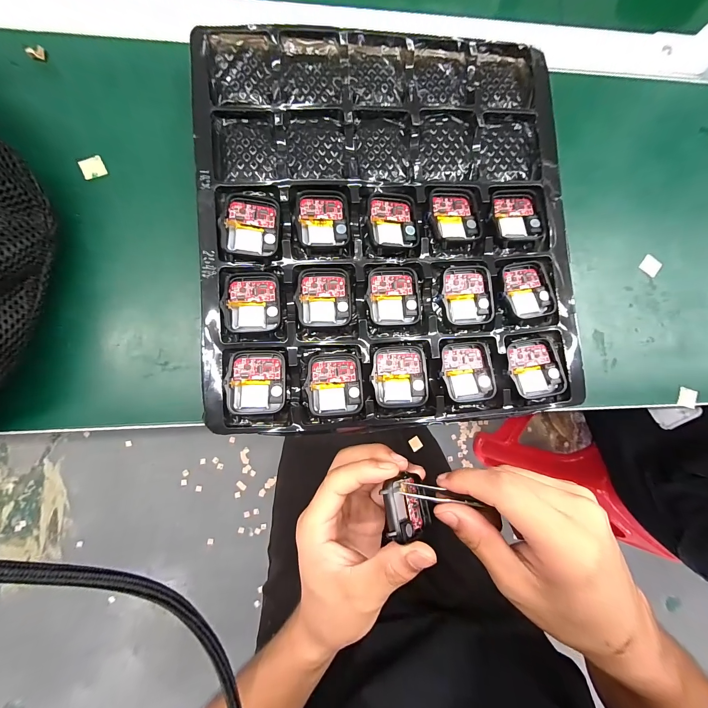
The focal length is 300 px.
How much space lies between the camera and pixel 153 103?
240mm

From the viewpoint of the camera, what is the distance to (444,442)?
3.132 feet

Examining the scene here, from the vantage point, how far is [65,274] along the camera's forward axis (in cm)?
20.7

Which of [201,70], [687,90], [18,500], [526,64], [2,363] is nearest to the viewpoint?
[2,363]

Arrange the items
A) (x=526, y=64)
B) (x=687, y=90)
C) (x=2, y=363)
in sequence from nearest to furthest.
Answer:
(x=2, y=363)
(x=526, y=64)
(x=687, y=90)

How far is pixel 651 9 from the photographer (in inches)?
28.62

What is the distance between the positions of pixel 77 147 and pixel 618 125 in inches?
17.64

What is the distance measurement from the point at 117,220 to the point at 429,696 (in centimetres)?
45.0

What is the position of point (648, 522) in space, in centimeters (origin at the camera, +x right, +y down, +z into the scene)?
(50.6, 29.0, 51.5)

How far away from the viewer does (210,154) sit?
208mm

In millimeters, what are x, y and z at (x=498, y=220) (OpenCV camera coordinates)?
(109, -101, 226)

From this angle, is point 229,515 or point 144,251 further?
point 229,515

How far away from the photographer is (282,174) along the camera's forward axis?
211mm

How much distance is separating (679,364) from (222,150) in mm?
409

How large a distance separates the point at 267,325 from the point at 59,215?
0.543 ft

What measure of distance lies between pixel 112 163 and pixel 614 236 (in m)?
0.415

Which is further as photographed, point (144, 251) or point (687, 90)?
point (687, 90)

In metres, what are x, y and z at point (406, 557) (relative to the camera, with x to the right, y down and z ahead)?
(0.030, 0.118, 0.174)

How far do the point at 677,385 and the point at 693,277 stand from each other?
0.097m

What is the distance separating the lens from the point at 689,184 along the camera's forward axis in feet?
0.883

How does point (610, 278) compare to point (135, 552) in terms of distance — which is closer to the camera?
point (610, 278)

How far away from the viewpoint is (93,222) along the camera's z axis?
0.711ft

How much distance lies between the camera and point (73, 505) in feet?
2.640
